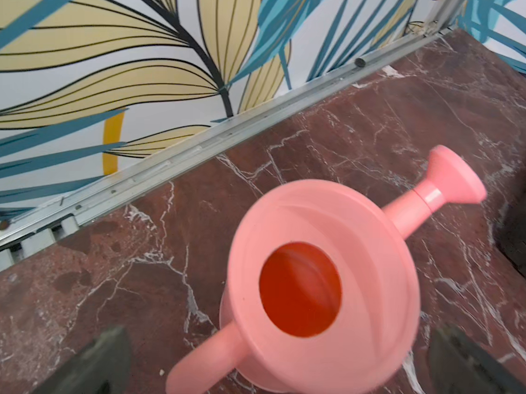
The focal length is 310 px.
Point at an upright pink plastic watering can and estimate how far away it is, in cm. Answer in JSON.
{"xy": [359, 218], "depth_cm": 16.8}
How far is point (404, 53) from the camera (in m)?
0.466
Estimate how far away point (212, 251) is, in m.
0.264
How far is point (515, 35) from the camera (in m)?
0.515
